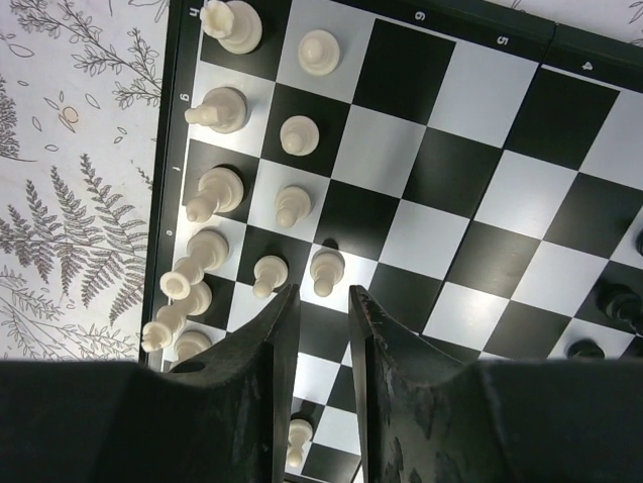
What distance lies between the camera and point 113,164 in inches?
7.78

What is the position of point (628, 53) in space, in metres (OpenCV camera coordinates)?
(0.112, -0.069, 0.142)

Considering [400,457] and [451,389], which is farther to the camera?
[400,457]

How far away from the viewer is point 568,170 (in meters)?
0.159

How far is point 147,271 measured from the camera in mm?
201

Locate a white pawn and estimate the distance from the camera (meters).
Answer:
(325, 270), 0.178 meters

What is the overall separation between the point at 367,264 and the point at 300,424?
108 mm

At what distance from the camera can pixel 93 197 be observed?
20.6 cm

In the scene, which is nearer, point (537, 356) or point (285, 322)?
point (285, 322)

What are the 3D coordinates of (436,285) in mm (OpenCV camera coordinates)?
(54, 21, 185)

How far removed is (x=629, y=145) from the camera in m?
0.153

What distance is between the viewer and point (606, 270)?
17.3 centimetres

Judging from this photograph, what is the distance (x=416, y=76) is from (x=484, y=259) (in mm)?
84

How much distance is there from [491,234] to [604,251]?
0.050m

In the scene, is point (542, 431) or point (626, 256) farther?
point (626, 256)

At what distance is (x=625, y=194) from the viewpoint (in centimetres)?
16.0

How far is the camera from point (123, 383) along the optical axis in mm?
33
